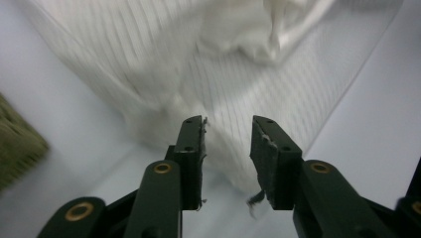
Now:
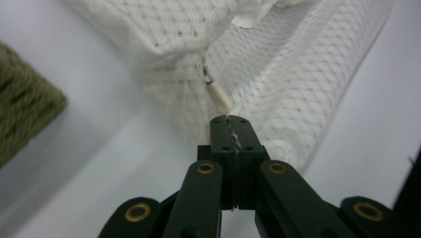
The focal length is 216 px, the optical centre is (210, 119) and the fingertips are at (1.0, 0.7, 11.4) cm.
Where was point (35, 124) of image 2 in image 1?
[11, 171]
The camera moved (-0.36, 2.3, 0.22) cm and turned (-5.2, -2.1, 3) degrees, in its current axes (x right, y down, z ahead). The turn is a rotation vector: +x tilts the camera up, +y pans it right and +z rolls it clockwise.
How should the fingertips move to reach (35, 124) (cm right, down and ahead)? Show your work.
In image 1: (11, 171)
Lens distortion: small
With the camera's turn undone = (11, 171) rotated by (5.2, 2.1, -3) degrees = (31, 159)
Disparity in y = 159 - 124 = 35 px
Pixels from centre = 159 - 119 = 40 px
Depth = (focal length * move down - pixels from centre * move ahead) / disparity = (216 * 2.3 - 40 * 0.22) / 35 = (496.8 - 8.8) / 35 = 488 / 35 = 13.9 cm
Right of the camera = (x - centre x) * depth / focal length = (35 - 210) * 13.9 / 216 = -11.3 cm
Down from the camera = (y - centre y) * depth / focal length = (124 - 119) * 13.9 / 216 = 0.3 cm
Offset = (right, down, depth) - fingertips = (-11.3, 0.3, 13.9) - (1.0, 0.7, 11.4) = (-12.3, -0.4, 2.5) cm
Between the fingers? no
